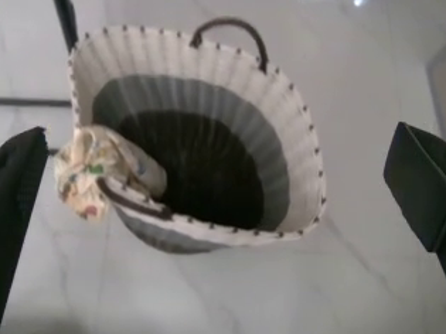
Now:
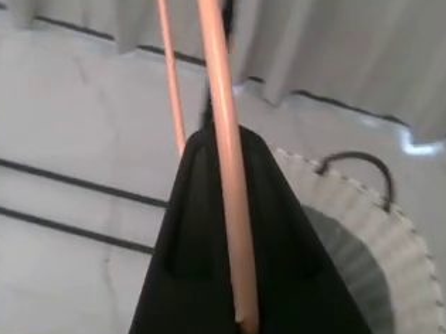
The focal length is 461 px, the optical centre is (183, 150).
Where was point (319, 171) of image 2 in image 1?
[194, 44]
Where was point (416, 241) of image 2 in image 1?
[294, 95]
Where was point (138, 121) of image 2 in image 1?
[20, 19]
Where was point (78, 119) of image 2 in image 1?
out of view
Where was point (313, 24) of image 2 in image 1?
out of view
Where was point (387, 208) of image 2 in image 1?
[264, 69]
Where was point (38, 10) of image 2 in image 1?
out of view
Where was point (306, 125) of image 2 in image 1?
out of view
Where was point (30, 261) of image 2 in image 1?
out of view
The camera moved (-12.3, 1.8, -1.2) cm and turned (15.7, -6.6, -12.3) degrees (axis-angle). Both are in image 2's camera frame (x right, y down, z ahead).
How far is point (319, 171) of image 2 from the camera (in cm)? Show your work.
Same point in image 1: (194, 44)
Lens distortion: small
Corrected for the turn = (194, 44) rotated by (-15.7, 6.6, 12.3) degrees = (255, 181)
Disparity in x = 255 − 319 = -64 px
Pixels from centre = 255 − 183 = 72 px
Depth = (focal length × move right − pixels from centre × move ahead) ÷ disparity = (461 × (-12.3) − 72 × (-1.2)) ÷ (-64) = (-5670.3 − (-86.4)) ÷ (-64) = -5583.9 ÷ (-64) = 87.2 cm
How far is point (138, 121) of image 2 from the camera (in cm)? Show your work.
Same point in image 1: (20, 19)
Lens distortion: small
Corrected for the turn = (20, 19) rotated by (-15.7, 6.6, 12.3) degrees = (99, 126)
Disparity in x = 99 − 138 = -39 px
Pixels from centre = 99 − 183 = -84 px
Depth = (focal length × move right − pixels from centre × move ahead) ÷ disparity = (461 × (-12.3) − (-84) × (-1.2)) ÷ (-39) = (-5670.3 − 100.8) ÷ (-39) = -5771.1 ÷ (-39) = 148.0 cm
